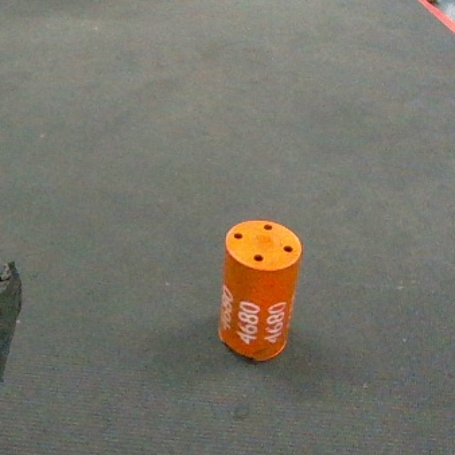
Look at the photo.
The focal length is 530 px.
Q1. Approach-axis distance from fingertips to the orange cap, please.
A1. ~151 mm.

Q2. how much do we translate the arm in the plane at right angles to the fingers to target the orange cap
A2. Right 37 mm, then down 149 mm.

